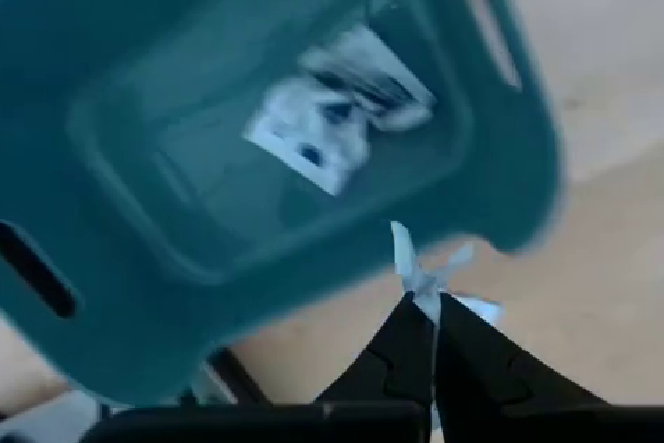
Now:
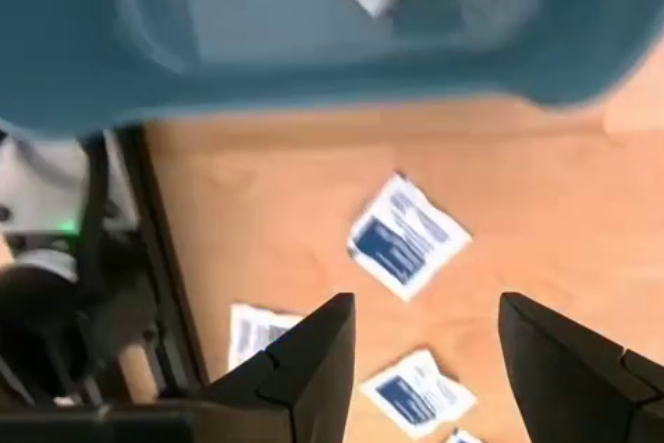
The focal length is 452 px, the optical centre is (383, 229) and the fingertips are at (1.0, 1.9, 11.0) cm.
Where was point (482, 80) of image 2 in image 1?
[446, 221]
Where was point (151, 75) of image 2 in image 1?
[202, 298]
